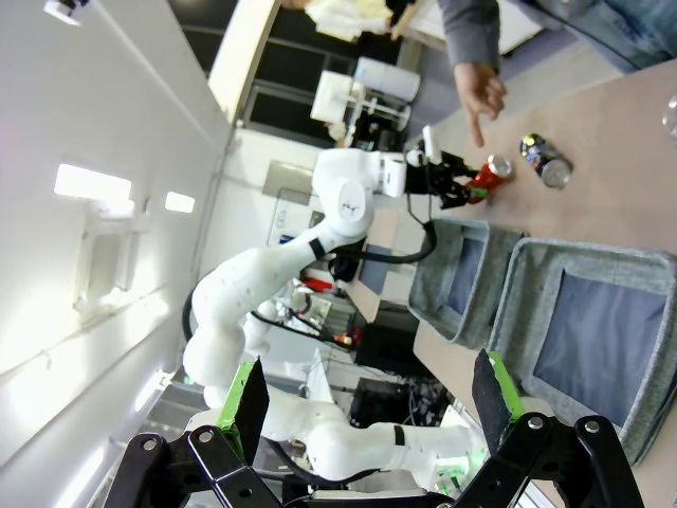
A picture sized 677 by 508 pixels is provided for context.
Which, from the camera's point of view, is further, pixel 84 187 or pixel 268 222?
pixel 268 222

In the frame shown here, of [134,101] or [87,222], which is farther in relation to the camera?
[134,101]

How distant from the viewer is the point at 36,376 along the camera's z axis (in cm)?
184.4

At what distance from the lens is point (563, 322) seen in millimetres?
480

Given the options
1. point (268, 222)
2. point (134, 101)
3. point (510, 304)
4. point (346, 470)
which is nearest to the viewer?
point (510, 304)

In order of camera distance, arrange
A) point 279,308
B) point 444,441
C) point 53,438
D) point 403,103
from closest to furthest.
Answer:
1. point 444,441
2. point 279,308
3. point 53,438
4. point 403,103

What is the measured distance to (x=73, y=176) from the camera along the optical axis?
2.10 meters

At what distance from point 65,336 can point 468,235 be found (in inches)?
104.96

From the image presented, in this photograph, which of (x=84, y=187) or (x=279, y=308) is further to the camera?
(x=84, y=187)

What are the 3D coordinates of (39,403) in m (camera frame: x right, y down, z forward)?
(-1.918, 0.900, 1.860)

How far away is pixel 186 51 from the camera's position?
3.29 meters

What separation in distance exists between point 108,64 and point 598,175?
2.88 meters

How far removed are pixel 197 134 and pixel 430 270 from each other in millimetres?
4120

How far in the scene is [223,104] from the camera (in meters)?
4.49

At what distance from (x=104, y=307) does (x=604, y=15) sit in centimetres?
346.3

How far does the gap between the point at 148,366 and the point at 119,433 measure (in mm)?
922

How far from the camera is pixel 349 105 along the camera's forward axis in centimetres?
481.8

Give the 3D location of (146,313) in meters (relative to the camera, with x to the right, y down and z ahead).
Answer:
(-1.987, 0.518, 3.711)

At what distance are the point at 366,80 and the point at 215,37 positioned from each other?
6.432ft

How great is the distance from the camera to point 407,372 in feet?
6.54

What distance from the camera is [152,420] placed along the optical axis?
3931mm

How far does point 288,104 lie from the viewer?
5.03 meters

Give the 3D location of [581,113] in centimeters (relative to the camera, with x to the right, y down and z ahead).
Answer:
(39.4, -24.2, 50.8)
